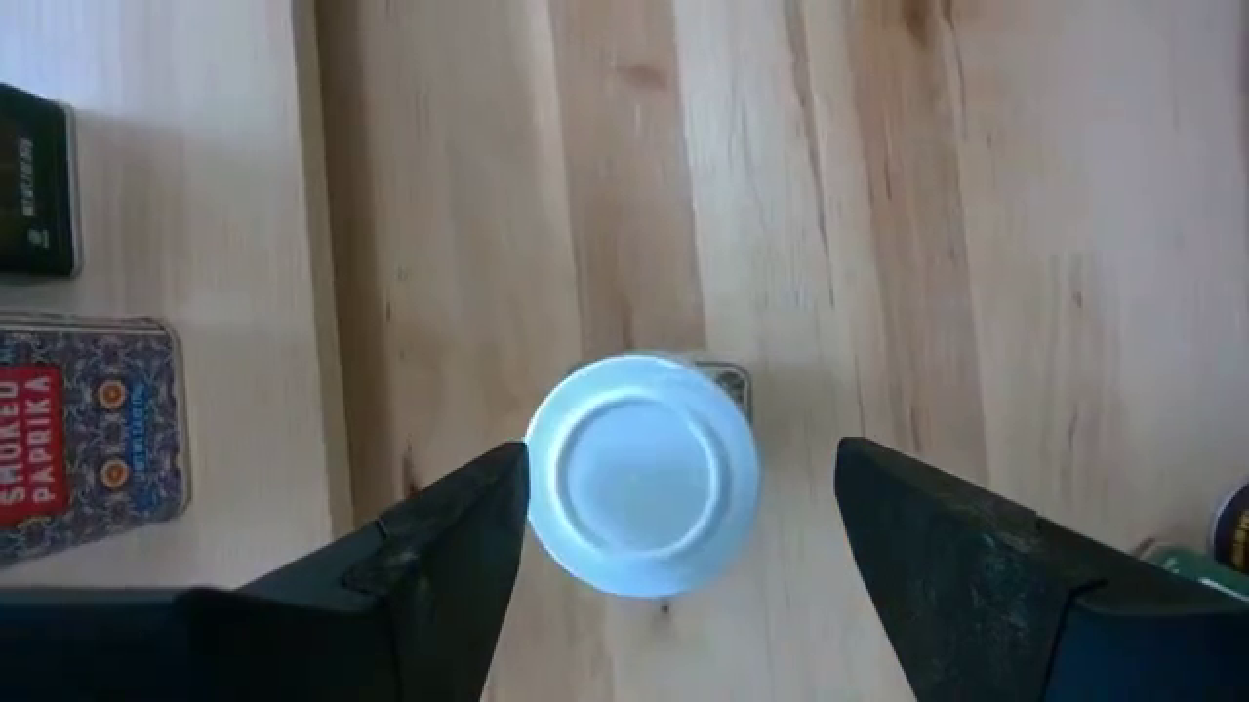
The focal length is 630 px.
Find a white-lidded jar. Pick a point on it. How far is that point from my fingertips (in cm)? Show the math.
Where the fingertips would meet: at (687, 466), depth ≈ 11.0 cm
White-lidded jar: at (644, 455), depth ≈ 11.3 cm
Ahead = object depth - fingertip depth = 11.3 - 11.0 = 0.3 cm
Right of the fingertips ≈ -0.7 cm
Down from the fingertips ≈ -0.1 cm
Straight-line distance = sqrt(ahead^2 + right^2 + down^2) = sqrt(0.3^2 + (-0.7)^2 + (-0.1)^2) = 0.8 cm
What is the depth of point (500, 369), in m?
0.228
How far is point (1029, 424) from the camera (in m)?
0.199
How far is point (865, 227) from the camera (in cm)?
20.6
